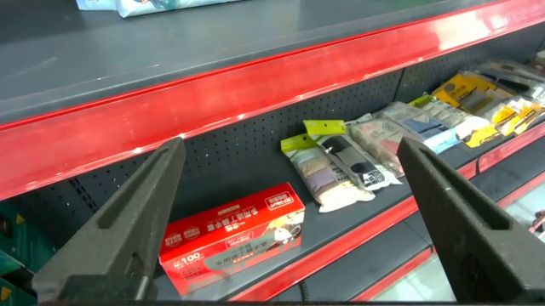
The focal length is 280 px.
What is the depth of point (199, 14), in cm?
28.5
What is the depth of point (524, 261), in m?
0.069
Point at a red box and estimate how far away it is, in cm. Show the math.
Location: (234, 234)
Endpoints: (161, 266), (302, 204)
Apparent span = sqrt((302 - 161)^2 + (266 - 204)^2) = 154 px
Physical span ≈ 24.3 cm
Distance = focal length * physical span / apparent span = 280 * 24.3 / 154 = 44.2 cm
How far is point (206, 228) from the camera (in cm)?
45.6
